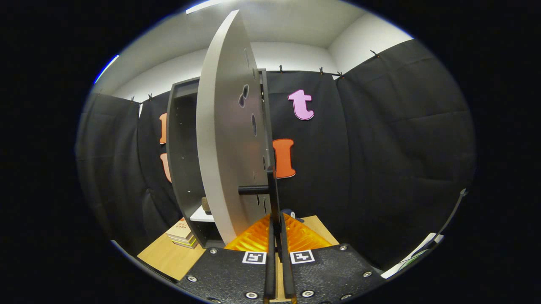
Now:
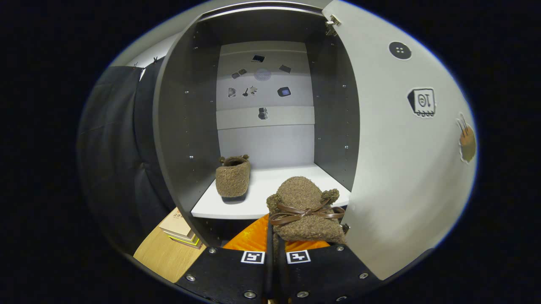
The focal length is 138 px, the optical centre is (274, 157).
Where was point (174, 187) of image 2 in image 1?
[182, 205]
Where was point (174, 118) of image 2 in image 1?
[179, 170]
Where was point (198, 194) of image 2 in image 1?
[194, 210]
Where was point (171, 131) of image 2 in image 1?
[179, 178]
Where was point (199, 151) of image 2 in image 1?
[194, 186]
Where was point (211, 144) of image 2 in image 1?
[200, 180]
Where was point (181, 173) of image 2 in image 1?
[185, 198]
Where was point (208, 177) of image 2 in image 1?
[199, 201]
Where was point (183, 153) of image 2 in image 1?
[185, 188]
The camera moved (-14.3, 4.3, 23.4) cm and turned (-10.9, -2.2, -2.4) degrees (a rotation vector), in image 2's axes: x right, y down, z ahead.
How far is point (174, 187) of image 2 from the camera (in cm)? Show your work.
Same point in image 1: (182, 205)
Lens distortion: too large to triangulate
Depth ≈ 19.4 cm
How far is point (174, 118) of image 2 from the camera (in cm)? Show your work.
Same point in image 1: (179, 170)
Lens distortion: too large to triangulate
Depth ≈ 19.9 cm
